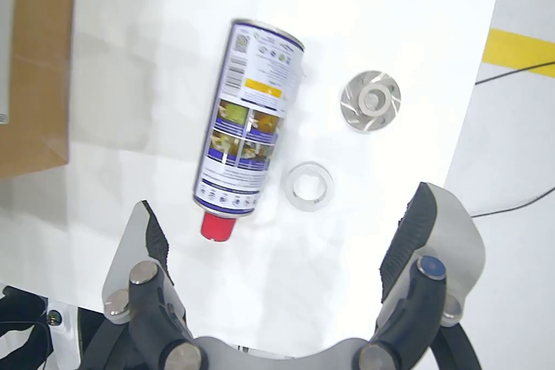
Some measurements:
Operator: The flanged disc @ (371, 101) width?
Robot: 6.0 cm
